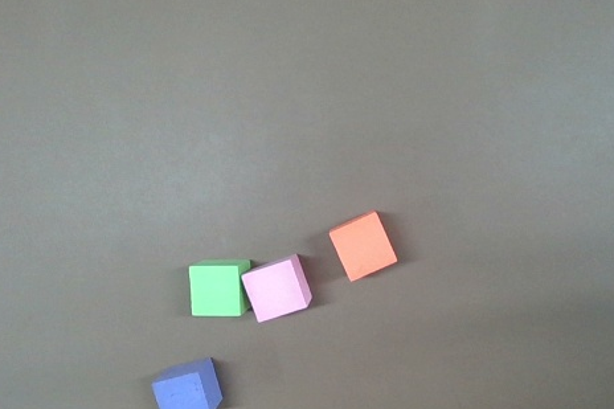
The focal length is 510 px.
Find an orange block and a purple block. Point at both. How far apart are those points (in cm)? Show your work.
Orange block: at (360, 240), depth: about 59.1 cm
Purple block: at (185, 389), depth: about 62.7 cm
Offset across the image: about 27.8 cm
Depth offset = 62.7 - 59.1 = 3.6 cm
Distance = sqrt(offset across the image^2 + depth offset^2) = sqrt(27.8^2 + 3.6^2) = 28.0 cm
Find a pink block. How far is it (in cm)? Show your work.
Pixel: (277, 286)
Edge pixels: (268, 263), (286, 313)
Size in pixels = sqrt((286 - 268)^2 + (313 - 263)^2) = 53 px
Actual size: about 6.3 cm
Depth = focal length * actual size / size in pixels = 510 * 6.3 / 53 = 60.6 cm
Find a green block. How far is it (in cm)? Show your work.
Pixel: (219, 294)
Edge pixels: (191, 287), (242, 287)
Size in pixels = 242 - 191 = 51 px
Actual size: about 6.3 cm
Depth = focal length * actual size / size in pixels = 510 * 6.3 / 51 = 63.0 cm
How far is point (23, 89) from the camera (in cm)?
65.3
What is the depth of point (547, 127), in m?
0.62
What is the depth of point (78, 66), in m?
0.65
